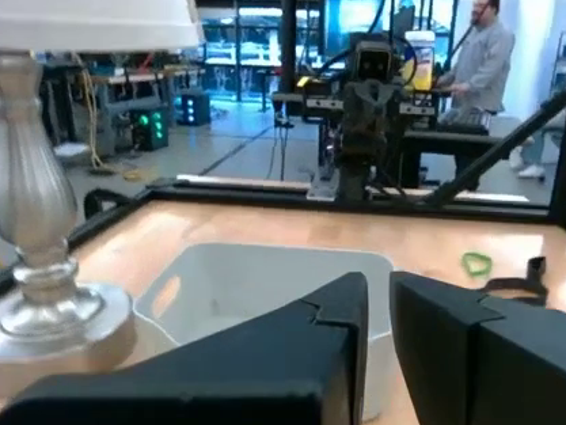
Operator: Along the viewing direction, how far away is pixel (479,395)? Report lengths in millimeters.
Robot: 61 mm
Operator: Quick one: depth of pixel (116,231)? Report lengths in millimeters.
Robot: 676 mm
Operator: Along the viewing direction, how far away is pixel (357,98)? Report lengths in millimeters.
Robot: 548 mm
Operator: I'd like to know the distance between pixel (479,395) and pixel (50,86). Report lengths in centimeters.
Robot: 456.8 cm
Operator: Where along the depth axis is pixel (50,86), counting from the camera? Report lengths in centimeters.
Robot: 400.7 cm
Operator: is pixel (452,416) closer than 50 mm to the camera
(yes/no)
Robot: No
